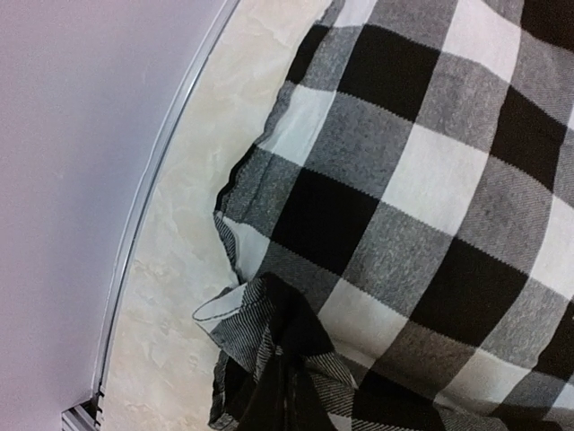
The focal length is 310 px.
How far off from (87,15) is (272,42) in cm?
11.0

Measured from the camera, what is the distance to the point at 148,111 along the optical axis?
0.643 ft

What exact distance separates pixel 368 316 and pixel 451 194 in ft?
0.226

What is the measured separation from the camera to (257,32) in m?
0.162

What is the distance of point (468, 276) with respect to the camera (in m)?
0.117

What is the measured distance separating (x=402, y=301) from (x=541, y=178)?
0.088 m

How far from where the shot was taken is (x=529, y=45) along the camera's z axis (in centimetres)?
11.0

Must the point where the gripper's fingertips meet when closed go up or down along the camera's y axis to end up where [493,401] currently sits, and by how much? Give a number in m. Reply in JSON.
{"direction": "down", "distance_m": 0.045}

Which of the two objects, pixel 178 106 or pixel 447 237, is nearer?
pixel 447 237

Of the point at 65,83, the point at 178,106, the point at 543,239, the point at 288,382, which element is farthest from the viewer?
the point at 178,106

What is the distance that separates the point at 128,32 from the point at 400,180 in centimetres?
18.1

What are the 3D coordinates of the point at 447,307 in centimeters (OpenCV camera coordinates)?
(7.4, 4.3, 12.0)

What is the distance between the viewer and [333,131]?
0.141 meters

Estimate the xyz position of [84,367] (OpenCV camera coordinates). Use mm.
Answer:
(-222, 174, 258)

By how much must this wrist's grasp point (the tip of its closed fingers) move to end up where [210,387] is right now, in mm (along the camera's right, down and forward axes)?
(-49, 63, 81)

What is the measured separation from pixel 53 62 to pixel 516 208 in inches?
9.54

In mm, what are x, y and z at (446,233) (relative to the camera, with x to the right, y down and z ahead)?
(72, 10, 123)

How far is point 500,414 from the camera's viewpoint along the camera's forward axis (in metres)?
0.108

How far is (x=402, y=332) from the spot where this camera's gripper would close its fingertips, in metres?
0.065

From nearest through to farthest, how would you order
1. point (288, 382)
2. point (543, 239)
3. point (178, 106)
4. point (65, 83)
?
point (288, 382) → point (543, 239) → point (65, 83) → point (178, 106)

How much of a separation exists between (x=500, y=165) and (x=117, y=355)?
11.14 inches

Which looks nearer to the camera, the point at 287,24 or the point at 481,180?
the point at 481,180

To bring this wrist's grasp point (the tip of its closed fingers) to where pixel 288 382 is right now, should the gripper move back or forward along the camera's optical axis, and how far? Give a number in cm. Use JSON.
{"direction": "back", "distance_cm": 1.8}

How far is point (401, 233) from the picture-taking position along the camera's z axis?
135mm

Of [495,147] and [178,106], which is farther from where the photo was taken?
[178,106]

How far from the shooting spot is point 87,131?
0.164 metres

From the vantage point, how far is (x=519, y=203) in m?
0.108
